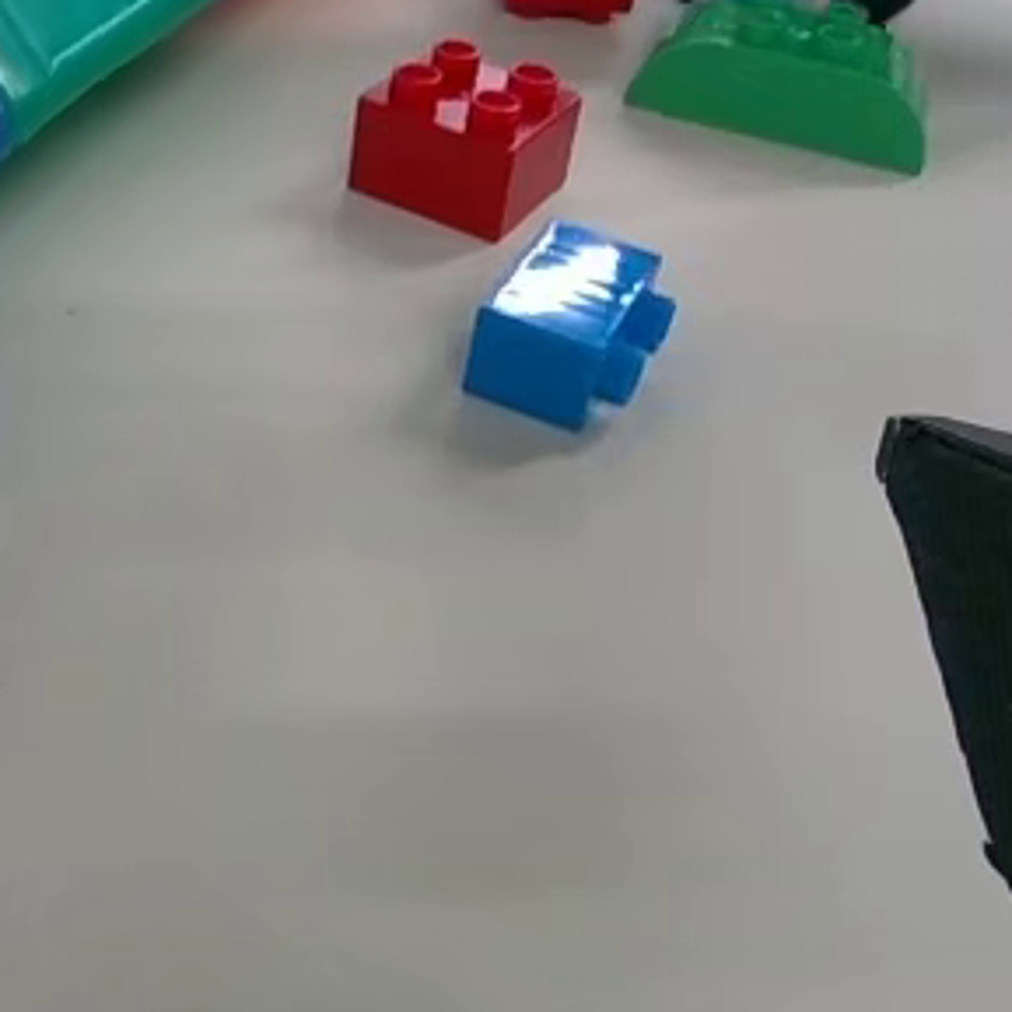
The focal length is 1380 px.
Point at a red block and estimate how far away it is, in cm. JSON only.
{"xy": [460, 148], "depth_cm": 24.0}
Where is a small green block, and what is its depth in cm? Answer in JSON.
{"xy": [765, 64], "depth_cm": 28.4}
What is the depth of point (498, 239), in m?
0.242
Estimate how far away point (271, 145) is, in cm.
26.5
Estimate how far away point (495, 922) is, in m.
0.129
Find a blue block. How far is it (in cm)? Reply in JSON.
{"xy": [572, 327], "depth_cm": 19.5}
